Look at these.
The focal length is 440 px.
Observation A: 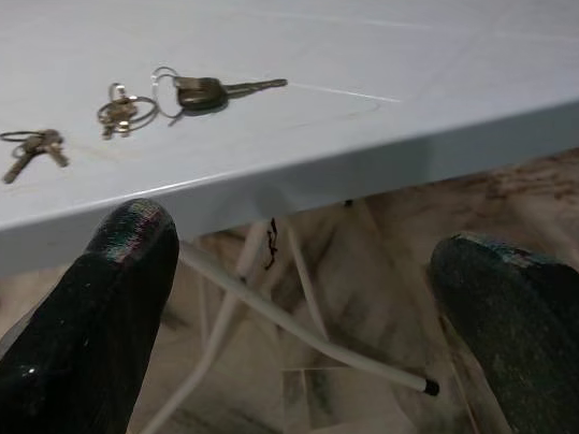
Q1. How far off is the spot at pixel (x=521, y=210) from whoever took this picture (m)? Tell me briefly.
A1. Looks like 1.113 meters.

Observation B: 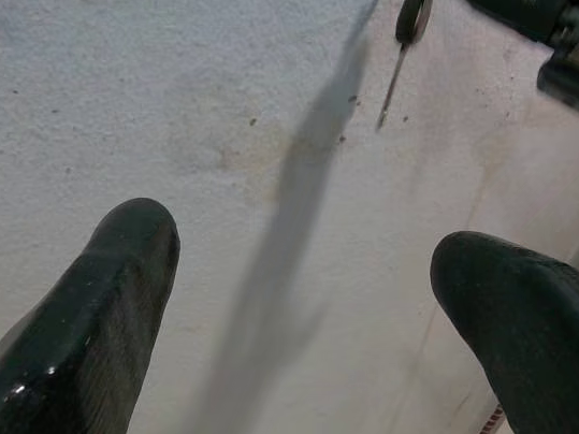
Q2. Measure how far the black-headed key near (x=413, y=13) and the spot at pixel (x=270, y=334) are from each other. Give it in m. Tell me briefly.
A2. Best guess: 0.251 meters.

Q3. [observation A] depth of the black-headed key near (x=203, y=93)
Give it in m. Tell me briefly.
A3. Its depth is about 0.297 meters.

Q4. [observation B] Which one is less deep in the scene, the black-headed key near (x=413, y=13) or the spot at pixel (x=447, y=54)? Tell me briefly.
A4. I'd say the black-headed key near (x=413, y=13).

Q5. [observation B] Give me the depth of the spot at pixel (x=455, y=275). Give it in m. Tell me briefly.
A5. Estimated at 0.097 meters.

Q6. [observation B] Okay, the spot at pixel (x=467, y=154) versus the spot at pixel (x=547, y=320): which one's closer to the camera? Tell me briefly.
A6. The nearer one is the spot at pixel (x=547, y=320).

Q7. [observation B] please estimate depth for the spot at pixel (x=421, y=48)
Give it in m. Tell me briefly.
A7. Its depth is about 0.276 meters.

